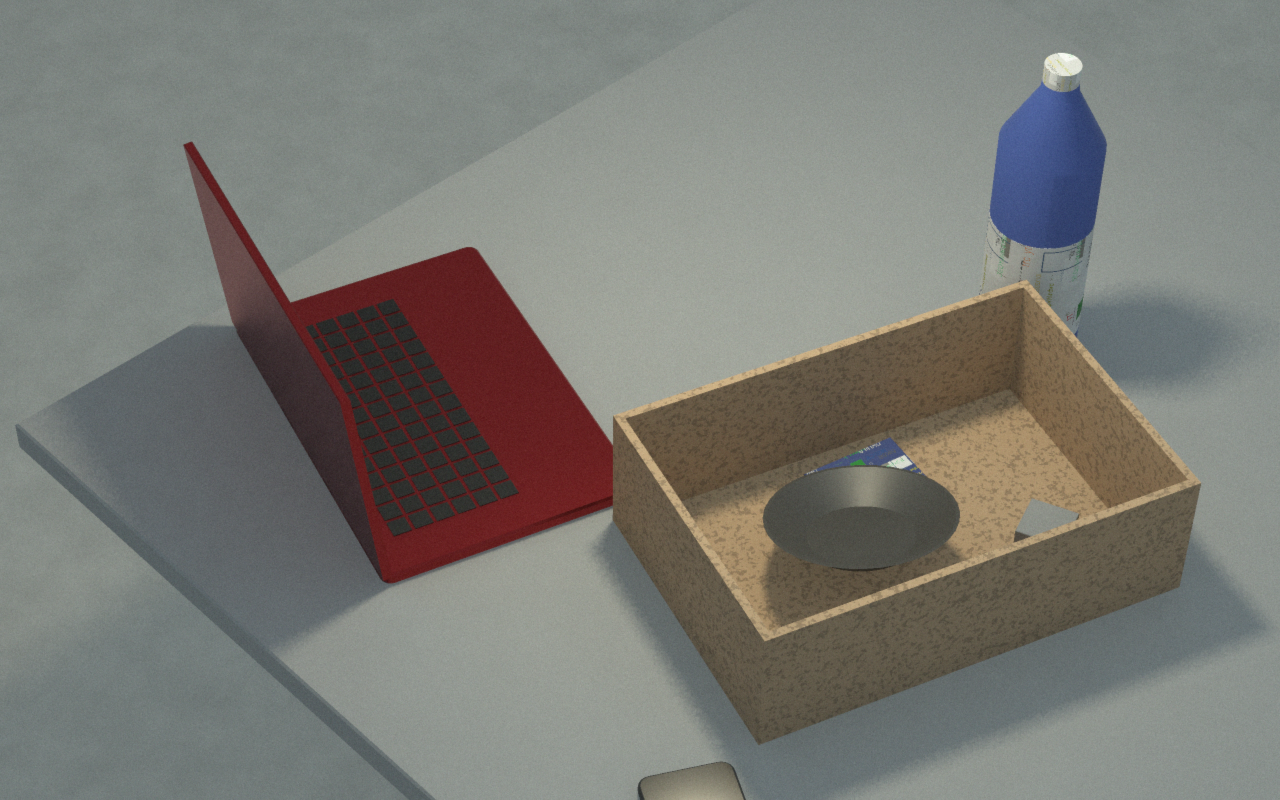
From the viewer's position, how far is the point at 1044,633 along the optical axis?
224.6cm

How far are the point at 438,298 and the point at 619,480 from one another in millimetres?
314

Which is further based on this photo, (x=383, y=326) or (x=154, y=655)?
(x=154, y=655)

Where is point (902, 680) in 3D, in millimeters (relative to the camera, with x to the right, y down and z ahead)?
(202, 216, 2200)

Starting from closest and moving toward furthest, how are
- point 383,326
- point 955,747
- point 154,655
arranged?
point 955,747 < point 383,326 < point 154,655

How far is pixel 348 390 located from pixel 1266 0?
6.572 ft

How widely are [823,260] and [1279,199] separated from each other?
0.435m

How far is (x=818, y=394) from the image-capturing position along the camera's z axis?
2.339 metres

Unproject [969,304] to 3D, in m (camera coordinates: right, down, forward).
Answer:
(0.271, -0.079, 2.351)

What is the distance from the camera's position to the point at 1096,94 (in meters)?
2.746

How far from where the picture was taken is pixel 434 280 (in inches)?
99.52

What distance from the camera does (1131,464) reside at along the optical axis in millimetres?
2286

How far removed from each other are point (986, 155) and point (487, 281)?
500 millimetres

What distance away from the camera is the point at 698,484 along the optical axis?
2.345m

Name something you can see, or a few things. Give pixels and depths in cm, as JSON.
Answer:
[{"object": "plate", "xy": [861, 517], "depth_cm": 228.6}, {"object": "bottle", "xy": [1046, 193], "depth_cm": 230.8}]

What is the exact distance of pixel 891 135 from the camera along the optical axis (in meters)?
2.699

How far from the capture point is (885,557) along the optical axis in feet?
7.325

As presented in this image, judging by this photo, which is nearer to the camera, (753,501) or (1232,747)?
(1232,747)
